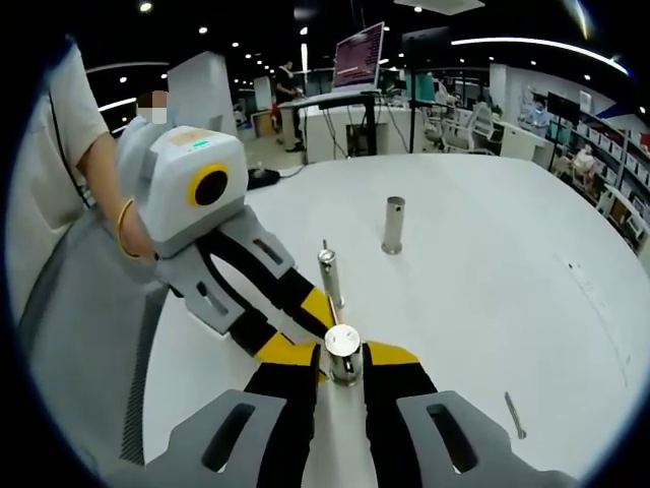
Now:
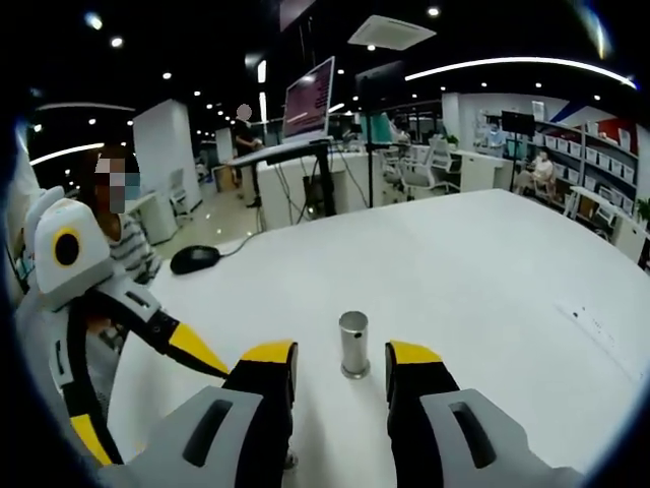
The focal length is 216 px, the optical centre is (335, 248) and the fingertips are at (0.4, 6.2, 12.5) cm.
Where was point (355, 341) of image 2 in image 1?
[396, 214]
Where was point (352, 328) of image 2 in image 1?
[395, 203]
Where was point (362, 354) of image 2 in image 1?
[397, 233]
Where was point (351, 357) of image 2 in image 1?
[390, 234]
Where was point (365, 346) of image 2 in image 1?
[401, 225]
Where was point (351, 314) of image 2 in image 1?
[395, 198]
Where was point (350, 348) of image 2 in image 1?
[391, 224]
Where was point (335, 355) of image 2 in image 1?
[377, 240]
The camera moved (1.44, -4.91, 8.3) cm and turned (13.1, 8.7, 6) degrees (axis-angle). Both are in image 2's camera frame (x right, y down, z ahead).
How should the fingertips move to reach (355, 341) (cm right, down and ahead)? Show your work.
In image 1: (396, 214)
Lens distortion: too large to triangulate
Depth by eye ≈ 13.1 cm
Right of the camera ≈ 1.4 cm
Down from the camera ≈ 6.0 cm
From the fingertips = (right, down, depth) - fingertips = (1.4, 6.0, 13.1) - (0.4, 6.2, 12.5) = (1.0, -0.2, 0.6) cm
Between the fingers? maybe
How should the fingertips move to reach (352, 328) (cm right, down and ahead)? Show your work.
In image 1: (395, 203)
Lens distortion: small
Corrected for the turn = (395, 203) rotated by (-13.1, -8.7, -6) degrees = (358, 250)
Shift in y = 250 - 328 = -78 px
Pixels from centre = 250 - 248 = 2 px
Depth = (focal length · move down - pixels from centre · move ahead) / shift = (216 · (-4.91) - 2 · 8.3) / (-78) = (-1060.56 - 16.6) / (-78) = -1077.16 / (-78) = 13.8 cm
Right of the camera ≈ 1.2 cm
Down from the camera ≈ 5.3 cm
From the fingertips = (right, down, depth) - fingertips = (1.2, 5.3, 13.8) - (0.4, 6.2, 12.5) = (0.8, -0.9, 1.3) cm
Between the fingers? maybe
